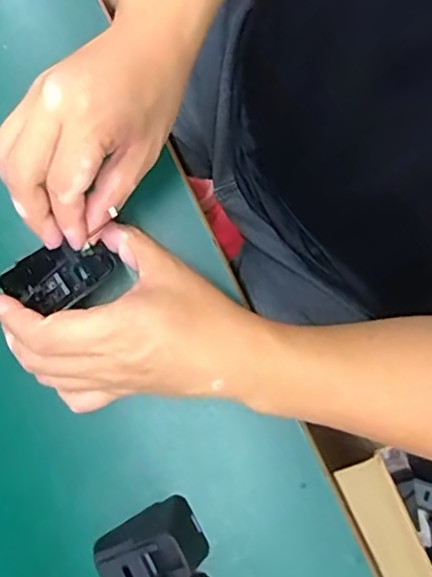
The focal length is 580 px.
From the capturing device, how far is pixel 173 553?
0.373m

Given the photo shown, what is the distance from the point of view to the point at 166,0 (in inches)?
12.90

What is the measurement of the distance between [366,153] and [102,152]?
16.6 cm

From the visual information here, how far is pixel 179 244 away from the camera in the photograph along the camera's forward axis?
42.3 centimetres

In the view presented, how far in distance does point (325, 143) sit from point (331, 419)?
18.3 centimetres

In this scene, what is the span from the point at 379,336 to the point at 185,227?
0.493 ft

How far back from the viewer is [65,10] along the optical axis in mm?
423

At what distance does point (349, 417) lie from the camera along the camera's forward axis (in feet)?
1.245

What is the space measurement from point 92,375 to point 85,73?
177 mm

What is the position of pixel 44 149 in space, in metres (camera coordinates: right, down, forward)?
(-0.095, -0.078, 0.307)

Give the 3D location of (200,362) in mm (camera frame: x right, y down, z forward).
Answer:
(-11, 42, 363)

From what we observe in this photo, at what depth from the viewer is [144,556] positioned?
37.4 centimetres

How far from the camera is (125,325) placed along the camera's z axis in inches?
13.44

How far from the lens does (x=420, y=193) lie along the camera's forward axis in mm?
335

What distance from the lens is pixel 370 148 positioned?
35.7cm

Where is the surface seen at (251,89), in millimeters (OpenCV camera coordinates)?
(29, -172, 478)

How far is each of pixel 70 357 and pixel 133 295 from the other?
0.052 metres
